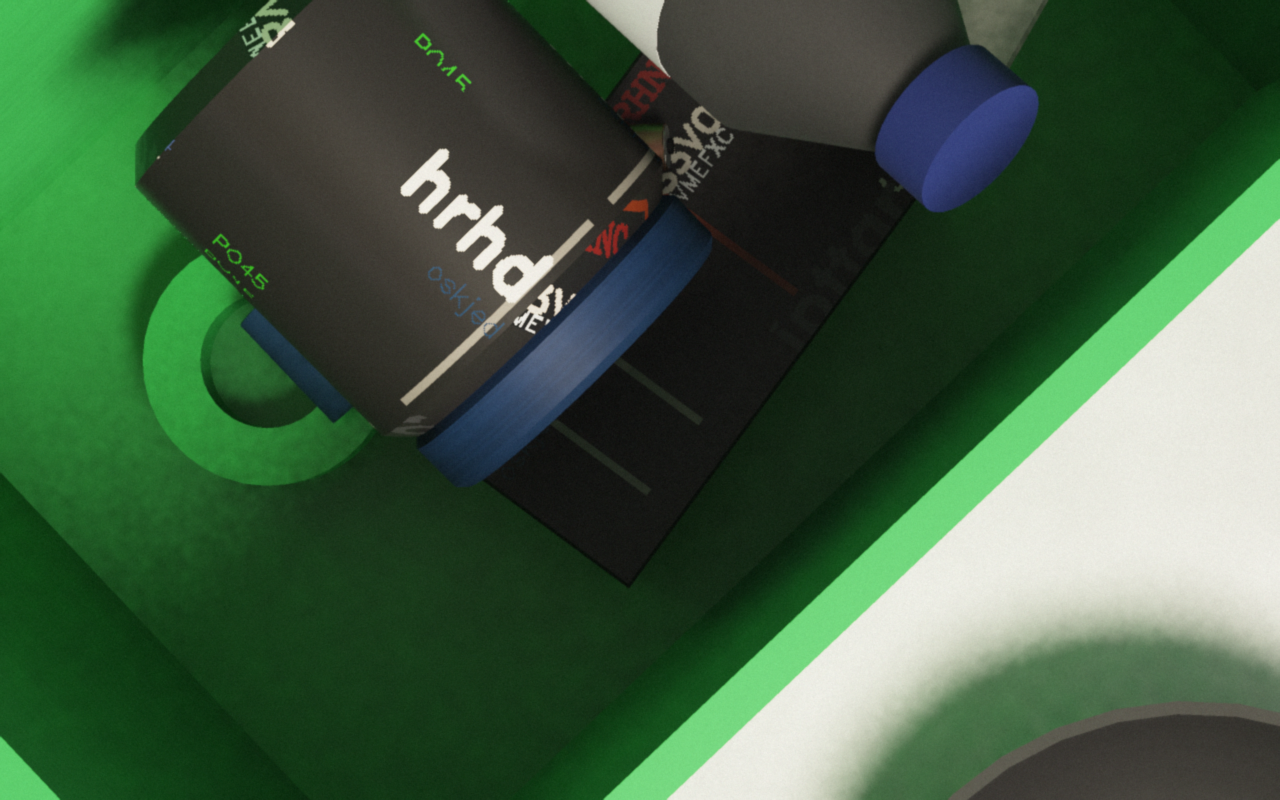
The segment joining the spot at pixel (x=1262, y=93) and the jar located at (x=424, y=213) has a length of 23.3 centimeters.
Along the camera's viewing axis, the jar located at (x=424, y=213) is 64.5 centimeters out.
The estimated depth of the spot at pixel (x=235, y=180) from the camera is 65.0 centimeters.
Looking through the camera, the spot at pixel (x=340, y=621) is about 80.2 centimeters away.
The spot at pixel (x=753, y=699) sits 58.5 centimeters from the camera.
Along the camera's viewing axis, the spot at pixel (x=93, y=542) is 80.2 centimeters out.
